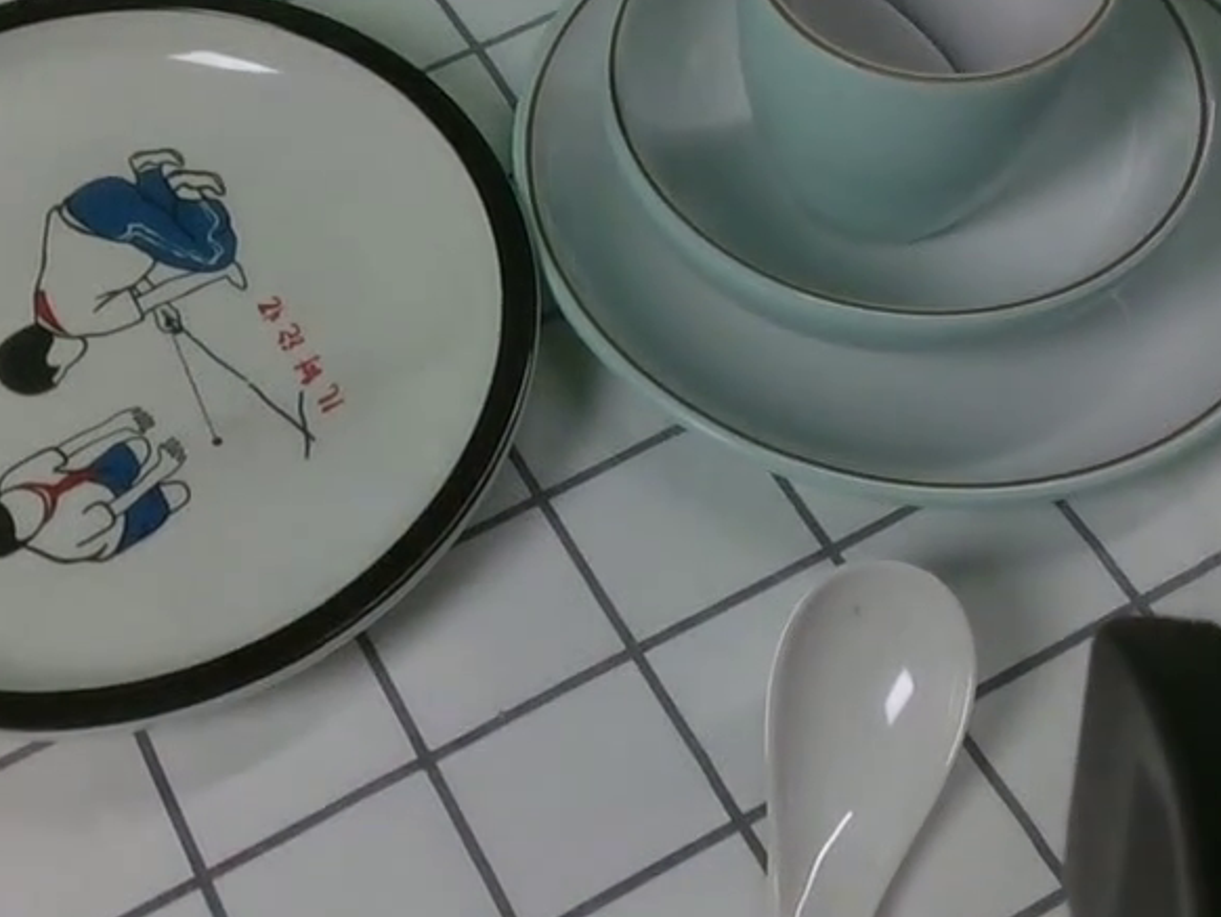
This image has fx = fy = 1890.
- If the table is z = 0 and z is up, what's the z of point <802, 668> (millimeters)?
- About 16 mm.
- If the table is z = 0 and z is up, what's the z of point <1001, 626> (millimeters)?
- About 0 mm.
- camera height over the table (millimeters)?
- About 357 mm.
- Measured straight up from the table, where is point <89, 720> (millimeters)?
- About 23 mm.
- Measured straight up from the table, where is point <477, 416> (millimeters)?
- About 20 mm.
